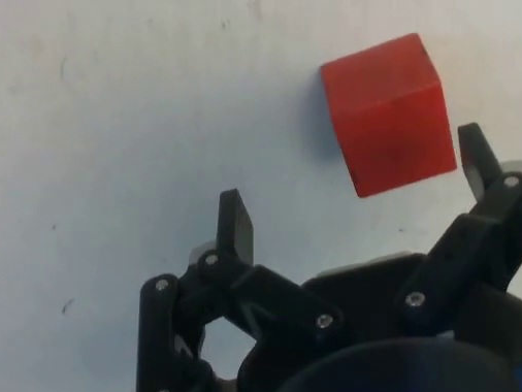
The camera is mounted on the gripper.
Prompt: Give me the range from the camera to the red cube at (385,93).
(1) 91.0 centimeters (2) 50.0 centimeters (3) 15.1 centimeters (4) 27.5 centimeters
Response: 4

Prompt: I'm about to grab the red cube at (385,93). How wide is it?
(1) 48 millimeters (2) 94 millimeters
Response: 1

